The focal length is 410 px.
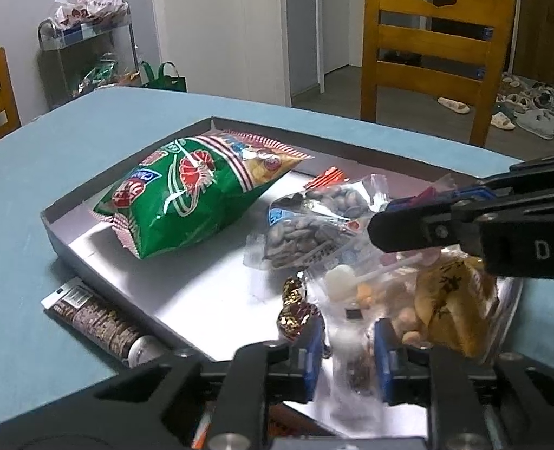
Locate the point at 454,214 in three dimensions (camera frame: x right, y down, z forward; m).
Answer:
(0.060, -0.004, 0.128)

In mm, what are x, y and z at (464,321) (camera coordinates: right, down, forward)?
(72, 38, 141)

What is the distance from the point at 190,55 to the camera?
1.961 meters

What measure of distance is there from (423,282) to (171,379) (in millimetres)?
111

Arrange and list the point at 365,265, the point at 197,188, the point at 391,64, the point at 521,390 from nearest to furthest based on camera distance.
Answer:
1. the point at 521,390
2. the point at 365,265
3. the point at 197,188
4. the point at 391,64

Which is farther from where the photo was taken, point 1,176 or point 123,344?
point 1,176

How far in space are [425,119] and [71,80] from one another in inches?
76.98

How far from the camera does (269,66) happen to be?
2392 millimetres

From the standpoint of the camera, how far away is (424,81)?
3.297ft

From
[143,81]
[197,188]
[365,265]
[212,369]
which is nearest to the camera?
[212,369]

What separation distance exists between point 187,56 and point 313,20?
3.315ft

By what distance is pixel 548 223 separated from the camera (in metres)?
0.085

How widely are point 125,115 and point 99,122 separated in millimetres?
42

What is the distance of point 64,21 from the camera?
110.9cm

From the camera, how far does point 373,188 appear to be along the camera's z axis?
25.4cm

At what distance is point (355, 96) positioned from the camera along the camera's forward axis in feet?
8.771

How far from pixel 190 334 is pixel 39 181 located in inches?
12.59

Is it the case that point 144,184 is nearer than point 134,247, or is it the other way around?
point 134,247

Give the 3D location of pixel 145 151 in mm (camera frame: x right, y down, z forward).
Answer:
(-114, -62, 327)

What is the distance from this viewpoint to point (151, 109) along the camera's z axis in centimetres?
54.5

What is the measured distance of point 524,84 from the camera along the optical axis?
8.139 ft

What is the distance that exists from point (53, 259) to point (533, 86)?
324.9 cm

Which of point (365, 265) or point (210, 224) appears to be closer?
point (365, 265)
